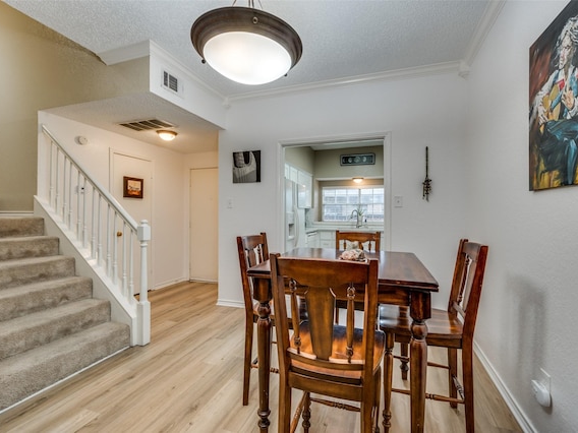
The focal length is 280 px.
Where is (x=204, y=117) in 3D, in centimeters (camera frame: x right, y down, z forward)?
(-97, -114, 322)

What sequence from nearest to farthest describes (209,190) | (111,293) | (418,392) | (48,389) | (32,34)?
(418,392)
(48,389)
(111,293)
(32,34)
(209,190)

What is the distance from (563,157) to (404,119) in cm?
190

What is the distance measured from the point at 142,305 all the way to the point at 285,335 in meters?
1.91

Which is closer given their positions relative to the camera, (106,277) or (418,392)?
(418,392)

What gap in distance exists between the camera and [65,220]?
3056 millimetres

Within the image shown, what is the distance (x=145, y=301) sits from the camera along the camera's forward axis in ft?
8.51

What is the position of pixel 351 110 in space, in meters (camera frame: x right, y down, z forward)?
(0.72, -1.21, 3.09)

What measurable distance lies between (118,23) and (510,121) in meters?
3.00

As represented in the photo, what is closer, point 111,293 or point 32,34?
point 111,293

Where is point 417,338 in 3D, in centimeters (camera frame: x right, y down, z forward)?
(60, 56, 124)

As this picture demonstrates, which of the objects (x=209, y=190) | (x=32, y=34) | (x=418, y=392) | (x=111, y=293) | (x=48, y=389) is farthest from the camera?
(x=209, y=190)

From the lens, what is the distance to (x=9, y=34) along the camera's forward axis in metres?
3.29

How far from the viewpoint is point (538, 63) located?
1355 mm

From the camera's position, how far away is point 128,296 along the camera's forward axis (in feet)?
8.81

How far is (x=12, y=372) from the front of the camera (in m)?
1.78

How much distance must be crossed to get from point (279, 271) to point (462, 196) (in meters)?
2.45

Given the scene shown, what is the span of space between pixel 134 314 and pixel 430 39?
142 inches

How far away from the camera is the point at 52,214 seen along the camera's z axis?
3.01m

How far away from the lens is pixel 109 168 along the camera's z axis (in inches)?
149

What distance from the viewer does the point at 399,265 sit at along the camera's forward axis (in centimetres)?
161

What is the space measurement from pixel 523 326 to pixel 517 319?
0.28 ft

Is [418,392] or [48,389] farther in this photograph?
[48,389]
